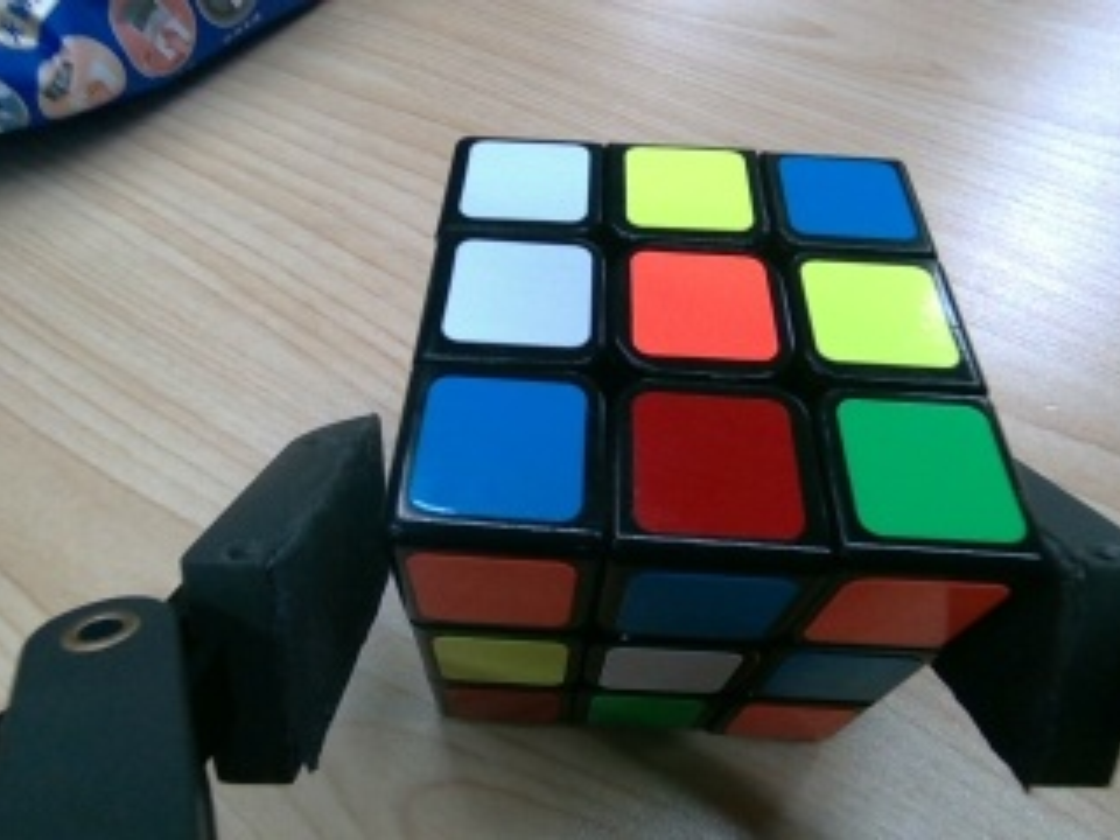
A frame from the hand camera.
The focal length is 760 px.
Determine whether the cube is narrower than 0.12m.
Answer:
Yes.
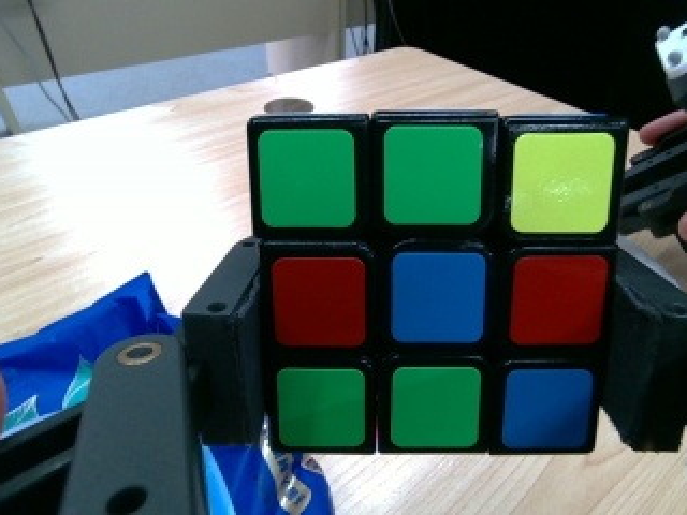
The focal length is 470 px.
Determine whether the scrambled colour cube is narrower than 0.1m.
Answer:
Yes.
